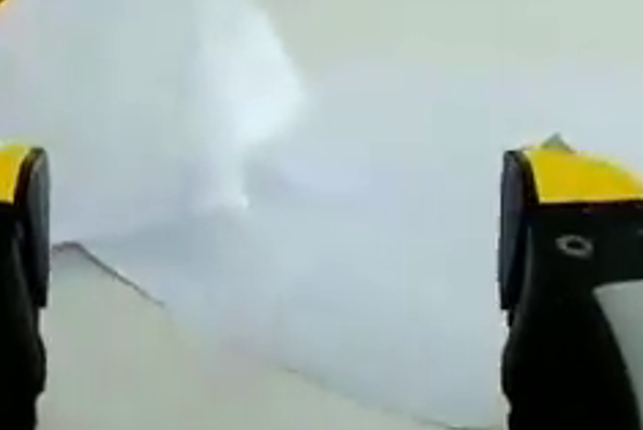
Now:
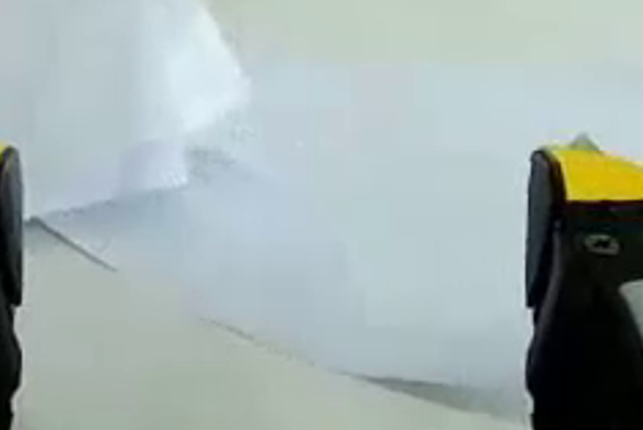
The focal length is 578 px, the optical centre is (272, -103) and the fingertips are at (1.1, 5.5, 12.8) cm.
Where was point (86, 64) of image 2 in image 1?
[128, 75]
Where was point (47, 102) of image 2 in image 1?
[85, 111]
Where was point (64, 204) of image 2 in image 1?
[106, 229]
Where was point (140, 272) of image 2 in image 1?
[187, 305]
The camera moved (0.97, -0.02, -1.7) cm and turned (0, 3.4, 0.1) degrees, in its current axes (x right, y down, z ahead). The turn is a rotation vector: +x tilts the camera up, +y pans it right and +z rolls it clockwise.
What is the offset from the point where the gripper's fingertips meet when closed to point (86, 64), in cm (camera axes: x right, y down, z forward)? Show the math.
Same point in image 1: (128, 75)
Lens distortion: too large to triangulate
Depth by eye ~ 23.3 cm
Right of the camera ~ -8.0 cm
Down from the camera ~ 7.2 cm
Offset = (right, down, depth) - fingertips = (-8.0, 7.2, 23.3) - (1.1, 5.5, 12.8) = (-9.1, 1.7, 10.5) cm
Between the fingers? no
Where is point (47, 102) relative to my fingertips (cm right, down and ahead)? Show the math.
Same point in image 1: (85, 111)
Lens distortion: too large to triangulate
Depth by eye ~ 22.0 cm
Right of the camera ~ -9.5 cm
Down from the camera ~ 8.7 cm
Offset = (right, down, depth) - fingertips = (-9.5, 8.7, 22.0) - (1.1, 5.5, 12.8) = (-10.6, 3.2, 9.2) cm
Between the fingers? no
